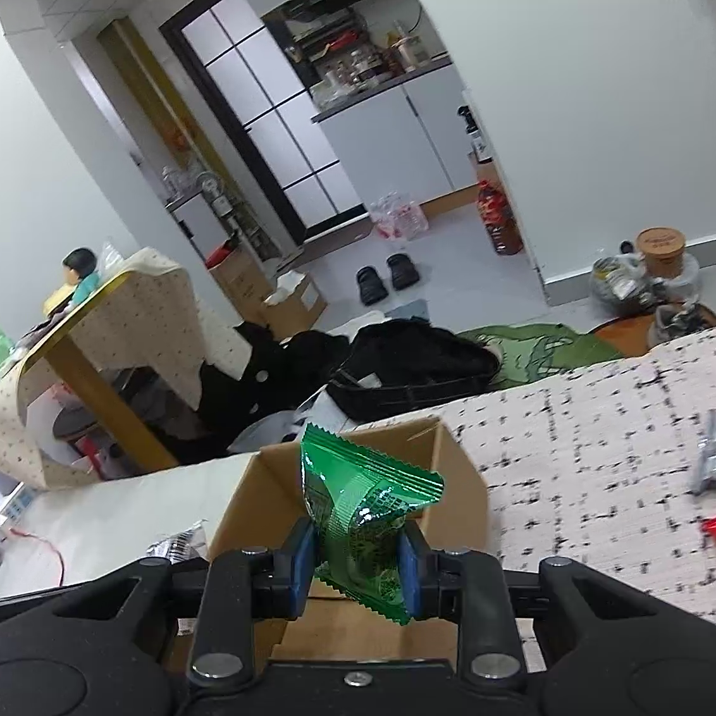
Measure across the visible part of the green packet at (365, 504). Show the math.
Actual span: about 4.2 cm
Edges: (333, 587), (385, 455)
Span in the image = sqrt((385 - 333)^2 + (587 - 455)^2) = 142 px
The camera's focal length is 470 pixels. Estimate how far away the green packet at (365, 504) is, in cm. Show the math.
Distance from the camera = focal length * actual span / span in the image = 470 * 4.2 / 142 = 13.9 cm
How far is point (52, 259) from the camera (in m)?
1.375
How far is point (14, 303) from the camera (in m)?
1.338
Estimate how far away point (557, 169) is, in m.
1.068
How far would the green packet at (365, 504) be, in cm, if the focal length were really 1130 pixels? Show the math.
Distance from the camera = focal length * actual span / span in the image = 1130 * 4.2 / 142 = 33.4 cm
